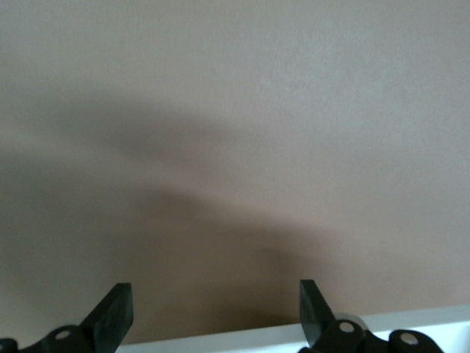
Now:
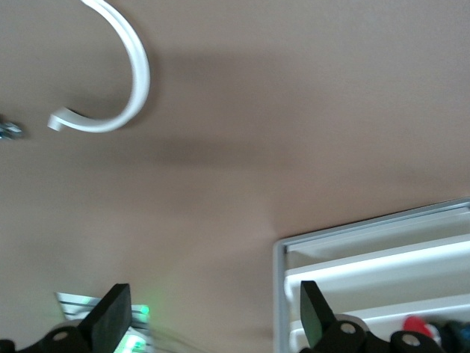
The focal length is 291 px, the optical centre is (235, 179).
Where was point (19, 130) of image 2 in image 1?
out of view
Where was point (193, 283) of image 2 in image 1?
out of view
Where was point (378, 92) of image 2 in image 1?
[267, 176]
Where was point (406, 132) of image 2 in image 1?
[295, 232]
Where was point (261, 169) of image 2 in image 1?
[105, 245]
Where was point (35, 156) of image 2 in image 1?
out of view
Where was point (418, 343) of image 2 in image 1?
on the gripper
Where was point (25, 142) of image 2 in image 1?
out of view
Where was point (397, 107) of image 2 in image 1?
[288, 199]
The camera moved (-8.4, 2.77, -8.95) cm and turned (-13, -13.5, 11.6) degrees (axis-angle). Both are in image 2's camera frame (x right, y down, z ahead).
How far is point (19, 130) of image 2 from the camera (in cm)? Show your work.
Match in image 1: out of view, so can't triangulate
Estimated depth: about 41.6 cm
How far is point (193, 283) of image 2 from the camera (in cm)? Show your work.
Match in image 1: out of view, so can't triangulate
Estimated depth: about 53.8 cm
